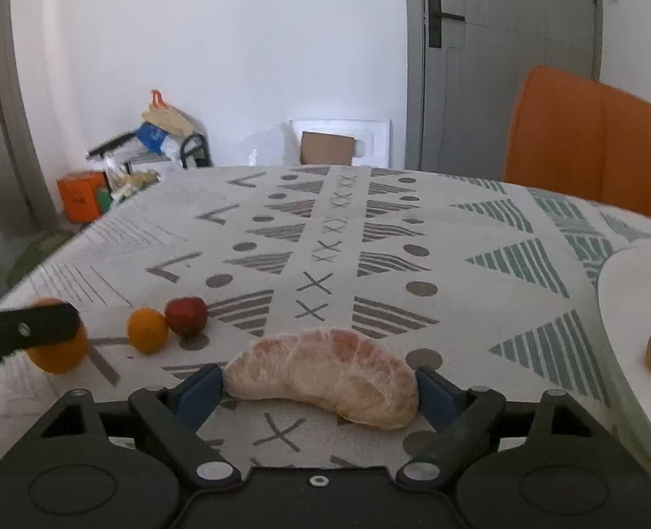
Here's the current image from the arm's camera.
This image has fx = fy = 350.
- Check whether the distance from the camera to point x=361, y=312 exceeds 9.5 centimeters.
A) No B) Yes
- B) Yes
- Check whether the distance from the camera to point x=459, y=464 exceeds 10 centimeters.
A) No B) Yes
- A) No
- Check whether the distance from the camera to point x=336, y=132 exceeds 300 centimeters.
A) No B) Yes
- A) No
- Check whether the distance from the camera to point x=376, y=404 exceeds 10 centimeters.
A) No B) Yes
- B) Yes
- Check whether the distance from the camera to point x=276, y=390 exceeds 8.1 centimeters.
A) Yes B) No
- A) Yes
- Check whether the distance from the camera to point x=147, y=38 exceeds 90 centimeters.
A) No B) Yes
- B) Yes
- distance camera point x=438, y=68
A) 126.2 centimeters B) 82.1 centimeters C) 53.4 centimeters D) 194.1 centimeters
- A) 126.2 centimeters
